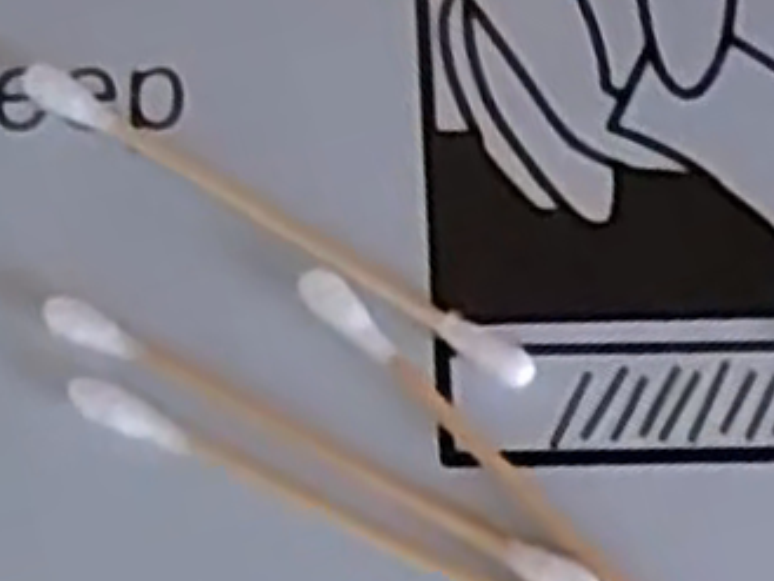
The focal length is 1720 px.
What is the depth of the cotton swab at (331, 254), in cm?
20.8
